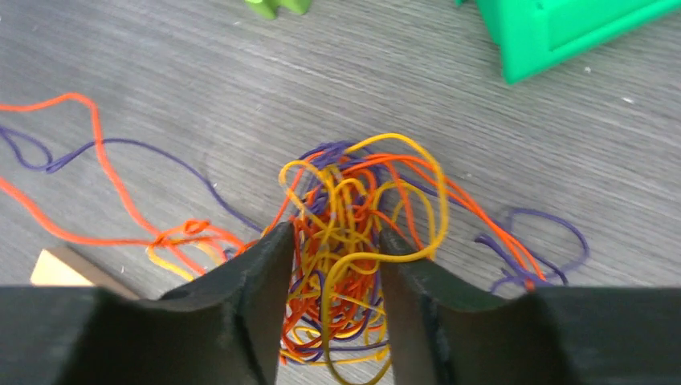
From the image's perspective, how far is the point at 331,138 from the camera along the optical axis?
18.8cm

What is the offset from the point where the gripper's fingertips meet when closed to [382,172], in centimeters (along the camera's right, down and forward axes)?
(2.4, -2.7, 2.8)

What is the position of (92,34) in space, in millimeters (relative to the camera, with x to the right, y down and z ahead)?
(-167, -106, 230)

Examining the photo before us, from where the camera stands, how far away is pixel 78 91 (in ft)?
0.761

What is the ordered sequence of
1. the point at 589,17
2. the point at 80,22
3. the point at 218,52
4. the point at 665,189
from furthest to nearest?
the point at 80,22 → the point at 218,52 → the point at 665,189 → the point at 589,17

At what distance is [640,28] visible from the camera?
0.504 feet

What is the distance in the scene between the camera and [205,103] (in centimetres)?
20.7

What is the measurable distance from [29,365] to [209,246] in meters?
0.183

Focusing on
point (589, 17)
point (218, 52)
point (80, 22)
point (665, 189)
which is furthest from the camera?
point (80, 22)

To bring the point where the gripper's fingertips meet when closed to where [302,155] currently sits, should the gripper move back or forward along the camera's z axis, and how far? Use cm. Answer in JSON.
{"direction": "forward", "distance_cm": 4.2}

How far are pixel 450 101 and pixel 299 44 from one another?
8.9cm

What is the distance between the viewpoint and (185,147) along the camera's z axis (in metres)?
0.210

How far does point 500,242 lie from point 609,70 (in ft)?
0.303

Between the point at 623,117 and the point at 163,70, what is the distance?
9.84 inches

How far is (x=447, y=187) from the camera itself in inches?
6.78

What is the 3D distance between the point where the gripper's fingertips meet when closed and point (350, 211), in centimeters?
1.1

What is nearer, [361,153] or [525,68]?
[525,68]

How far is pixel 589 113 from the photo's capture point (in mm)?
158

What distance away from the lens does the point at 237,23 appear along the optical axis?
203 mm

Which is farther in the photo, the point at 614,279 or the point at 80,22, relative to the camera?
the point at 80,22

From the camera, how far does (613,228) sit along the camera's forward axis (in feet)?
0.507

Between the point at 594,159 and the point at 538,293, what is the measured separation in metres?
0.157

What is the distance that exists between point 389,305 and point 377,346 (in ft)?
0.253

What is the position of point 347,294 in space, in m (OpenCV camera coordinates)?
(0.002, 0.043, 0.146)

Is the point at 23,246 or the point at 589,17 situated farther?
the point at 23,246

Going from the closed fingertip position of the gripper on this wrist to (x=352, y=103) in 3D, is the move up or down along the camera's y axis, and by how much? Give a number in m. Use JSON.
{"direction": "up", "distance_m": 0.065}

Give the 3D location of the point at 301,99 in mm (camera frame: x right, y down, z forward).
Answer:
(-23, -52, 193)
